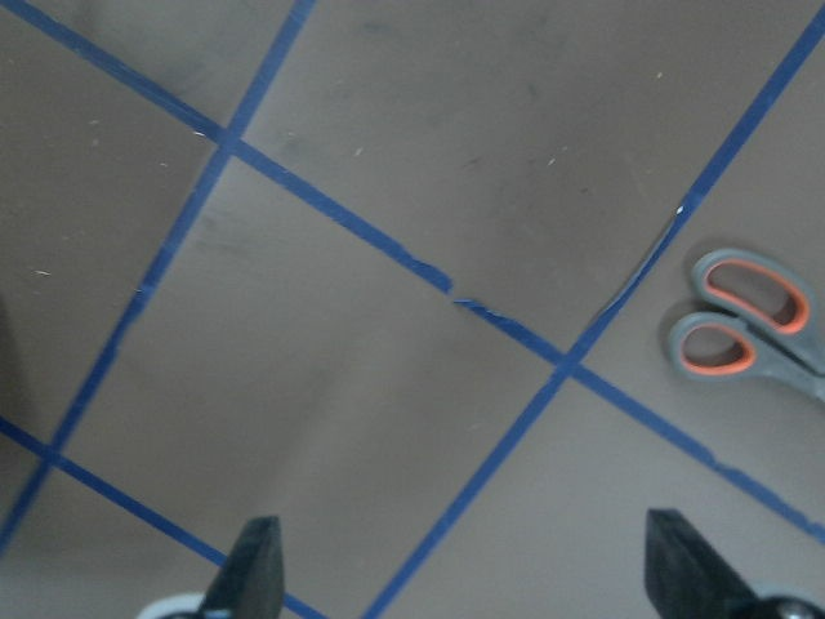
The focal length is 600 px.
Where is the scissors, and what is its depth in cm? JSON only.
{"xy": [777, 347], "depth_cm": 34.0}
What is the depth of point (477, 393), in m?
0.36
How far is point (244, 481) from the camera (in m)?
0.39
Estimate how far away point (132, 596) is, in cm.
40.9
